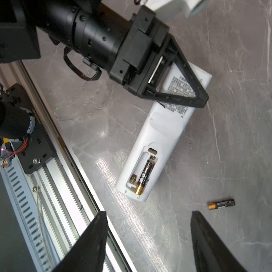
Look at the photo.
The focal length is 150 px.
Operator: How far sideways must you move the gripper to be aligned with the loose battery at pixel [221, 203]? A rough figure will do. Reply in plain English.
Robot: For the loose battery at pixel [221, 203]: 5in right.
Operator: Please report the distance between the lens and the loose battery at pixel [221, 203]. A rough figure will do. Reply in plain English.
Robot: Maybe 10in.
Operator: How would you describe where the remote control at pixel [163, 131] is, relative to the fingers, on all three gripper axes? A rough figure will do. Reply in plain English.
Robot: It needs 1in right, 0in up and 4in forward.
